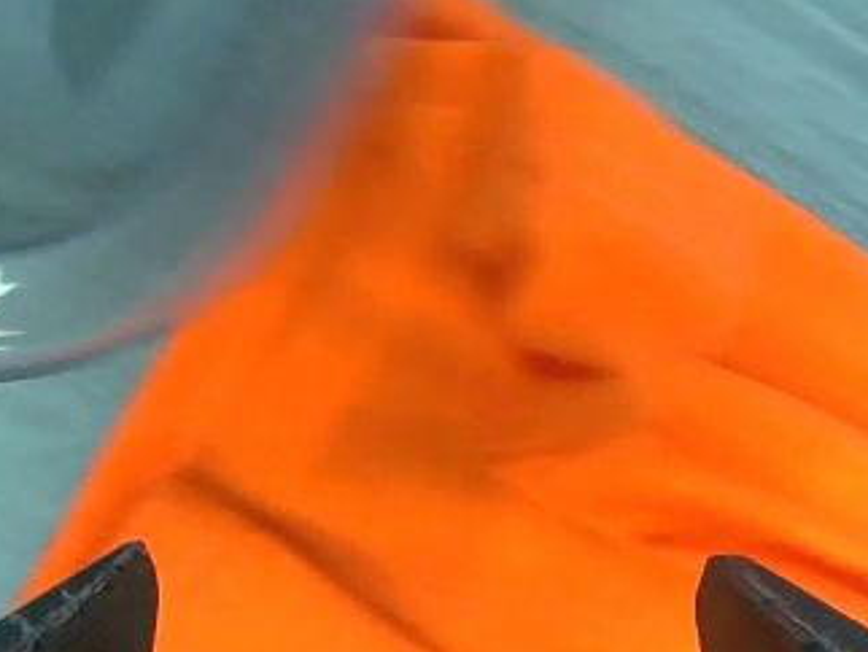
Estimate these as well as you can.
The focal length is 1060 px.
how far ahead of the gripper tips is the orange cloth at (x=551, y=359) along its axis
In millimetres, please. Roughly is fine. Format: JSON
Answer: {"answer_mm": 67}
Lateral offset direction of the orange cloth at (x=551, y=359) relative to the TCP: left or right? Format: JSON
Answer: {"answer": "right"}
